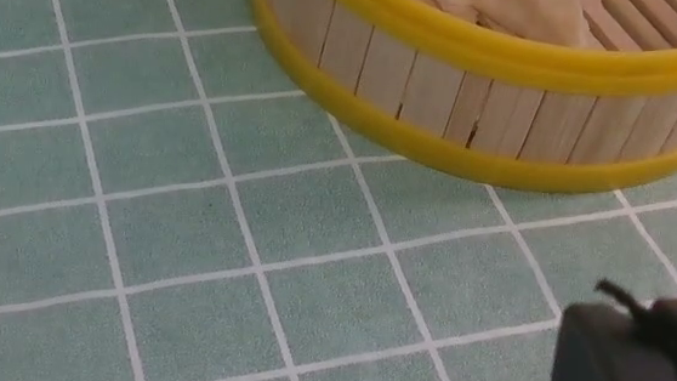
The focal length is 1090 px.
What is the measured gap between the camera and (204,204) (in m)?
0.399

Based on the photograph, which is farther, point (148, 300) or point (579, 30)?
point (579, 30)

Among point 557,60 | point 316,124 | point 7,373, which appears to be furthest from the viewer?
point 316,124

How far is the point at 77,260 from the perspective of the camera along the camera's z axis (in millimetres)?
373

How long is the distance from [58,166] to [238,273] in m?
0.079

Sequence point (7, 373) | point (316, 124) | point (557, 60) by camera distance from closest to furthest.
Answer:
point (7, 373) < point (557, 60) < point (316, 124)

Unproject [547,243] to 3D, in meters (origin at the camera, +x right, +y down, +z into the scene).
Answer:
(0.077, 0.019, 0.421)

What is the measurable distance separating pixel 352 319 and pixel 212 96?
0.364 feet

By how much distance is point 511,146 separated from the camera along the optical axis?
1.371 ft

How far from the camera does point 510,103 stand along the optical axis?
401 millimetres

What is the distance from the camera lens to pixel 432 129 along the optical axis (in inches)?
16.48

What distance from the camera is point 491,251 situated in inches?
16.19

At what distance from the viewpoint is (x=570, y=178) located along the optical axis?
43.0 centimetres

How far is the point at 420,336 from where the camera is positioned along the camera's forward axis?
0.383 meters

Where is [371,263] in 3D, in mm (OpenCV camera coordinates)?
(12, 26, 397)

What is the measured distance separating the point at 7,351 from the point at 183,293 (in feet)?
0.202

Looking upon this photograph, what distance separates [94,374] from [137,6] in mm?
177

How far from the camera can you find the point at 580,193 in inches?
17.33

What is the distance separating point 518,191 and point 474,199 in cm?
1.9

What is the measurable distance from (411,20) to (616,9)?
0.374ft

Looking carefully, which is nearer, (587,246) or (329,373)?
(329,373)

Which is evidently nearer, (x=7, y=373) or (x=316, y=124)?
(x=7, y=373)

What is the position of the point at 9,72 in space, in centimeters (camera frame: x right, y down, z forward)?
(-13.0, -4.7, 42.1)
